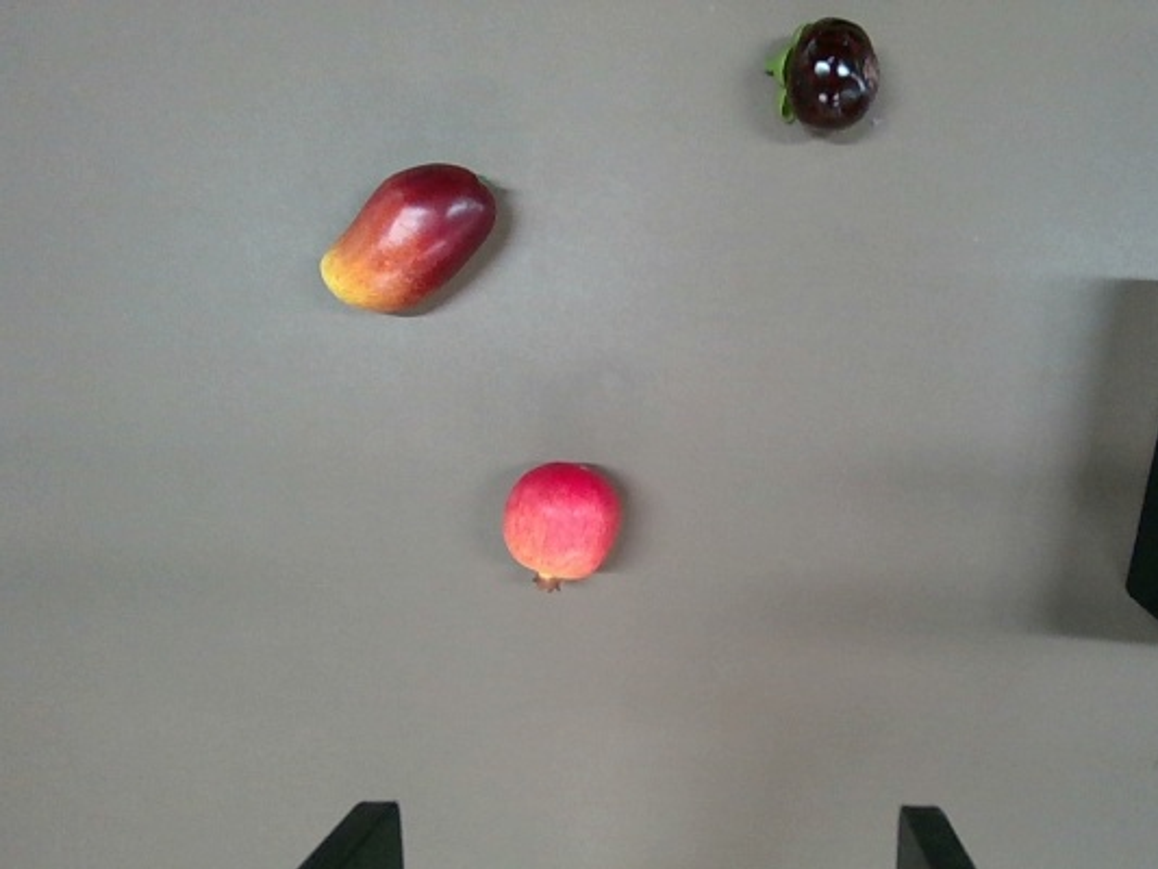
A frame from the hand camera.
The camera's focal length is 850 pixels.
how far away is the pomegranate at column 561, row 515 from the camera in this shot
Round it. The pomegranate at column 561, row 515 is at a depth of 54 centimeters.
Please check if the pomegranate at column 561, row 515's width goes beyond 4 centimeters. Yes.
